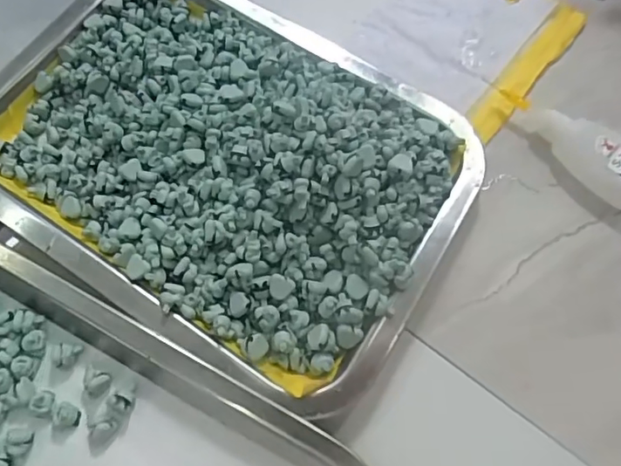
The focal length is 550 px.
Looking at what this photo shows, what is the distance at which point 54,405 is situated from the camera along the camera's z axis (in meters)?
0.26

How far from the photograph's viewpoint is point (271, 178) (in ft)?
0.89

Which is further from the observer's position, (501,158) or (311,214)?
(501,158)

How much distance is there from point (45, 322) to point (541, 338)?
9.76 inches

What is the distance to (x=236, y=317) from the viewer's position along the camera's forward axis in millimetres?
269

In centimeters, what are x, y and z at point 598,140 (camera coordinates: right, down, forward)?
(15.8, -5.3, 32.4)

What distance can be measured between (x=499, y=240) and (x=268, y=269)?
13.2cm

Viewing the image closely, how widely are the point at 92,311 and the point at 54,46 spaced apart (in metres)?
0.17

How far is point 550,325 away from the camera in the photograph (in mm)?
303

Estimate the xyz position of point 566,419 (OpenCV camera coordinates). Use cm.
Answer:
(11.9, 8.7, 28.7)

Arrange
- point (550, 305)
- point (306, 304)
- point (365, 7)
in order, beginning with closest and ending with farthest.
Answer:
point (306, 304)
point (550, 305)
point (365, 7)

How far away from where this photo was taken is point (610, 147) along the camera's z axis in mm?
322

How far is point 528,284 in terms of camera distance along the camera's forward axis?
31.0cm

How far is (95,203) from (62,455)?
12.1 cm

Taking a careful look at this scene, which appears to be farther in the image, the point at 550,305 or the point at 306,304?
the point at 550,305

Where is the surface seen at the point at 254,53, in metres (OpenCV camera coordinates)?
(-0.034, -0.107, 0.319)

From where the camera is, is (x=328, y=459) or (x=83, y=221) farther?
(x=83, y=221)

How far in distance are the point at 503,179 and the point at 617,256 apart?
0.07 meters

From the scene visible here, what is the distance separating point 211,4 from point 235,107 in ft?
0.29

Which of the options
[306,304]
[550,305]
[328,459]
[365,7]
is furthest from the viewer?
[365,7]

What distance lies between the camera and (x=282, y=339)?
26.5 cm

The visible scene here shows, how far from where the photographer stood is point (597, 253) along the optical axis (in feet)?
1.05

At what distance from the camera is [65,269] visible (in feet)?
0.87
